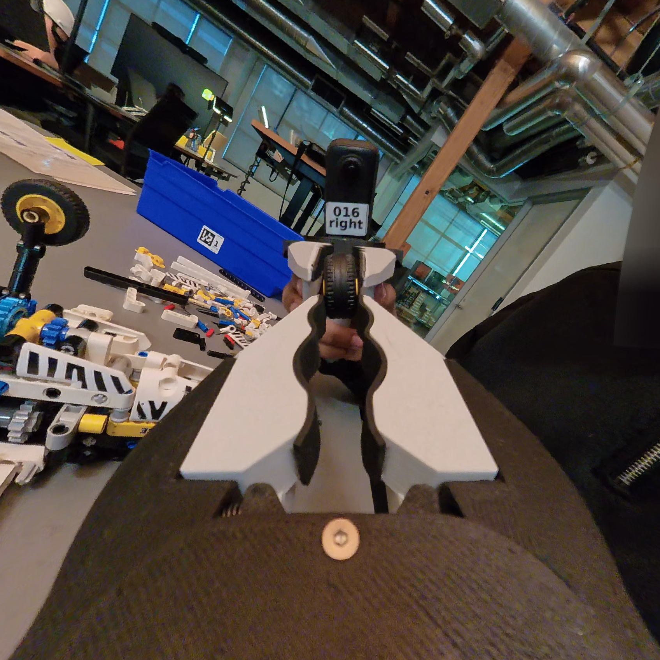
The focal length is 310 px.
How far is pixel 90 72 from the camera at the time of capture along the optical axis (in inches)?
161.23

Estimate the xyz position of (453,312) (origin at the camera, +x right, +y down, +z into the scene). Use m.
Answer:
(1.651, -0.224, 4.053)

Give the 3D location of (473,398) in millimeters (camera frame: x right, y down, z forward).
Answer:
(38, 18, 79)

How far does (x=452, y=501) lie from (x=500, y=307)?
3555 millimetres

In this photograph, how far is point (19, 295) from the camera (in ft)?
0.501

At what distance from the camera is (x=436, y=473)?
63 mm

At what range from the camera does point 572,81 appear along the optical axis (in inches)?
76.26

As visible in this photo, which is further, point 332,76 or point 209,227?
point 332,76

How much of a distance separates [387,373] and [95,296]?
295 mm

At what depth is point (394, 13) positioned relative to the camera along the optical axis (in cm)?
334.2

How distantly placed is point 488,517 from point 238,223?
0.529 meters

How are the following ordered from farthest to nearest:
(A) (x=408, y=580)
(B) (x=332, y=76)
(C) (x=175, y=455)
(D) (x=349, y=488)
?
(B) (x=332, y=76) → (D) (x=349, y=488) → (C) (x=175, y=455) → (A) (x=408, y=580)

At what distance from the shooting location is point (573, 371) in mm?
252

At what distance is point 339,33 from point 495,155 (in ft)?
7.950

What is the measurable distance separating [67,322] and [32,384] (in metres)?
0.029

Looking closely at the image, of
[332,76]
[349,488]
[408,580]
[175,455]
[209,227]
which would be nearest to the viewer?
[408,580]

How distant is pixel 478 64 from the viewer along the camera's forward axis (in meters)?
3.092

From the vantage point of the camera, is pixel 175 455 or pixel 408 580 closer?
pixel 408 580

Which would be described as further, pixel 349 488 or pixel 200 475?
pixel 349 488

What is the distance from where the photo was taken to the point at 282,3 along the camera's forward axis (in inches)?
165.85

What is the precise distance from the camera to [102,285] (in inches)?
11.86

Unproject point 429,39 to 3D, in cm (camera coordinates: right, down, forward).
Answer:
(111.2, -320.8, 336.0)

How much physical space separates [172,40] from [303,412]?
22.511ft
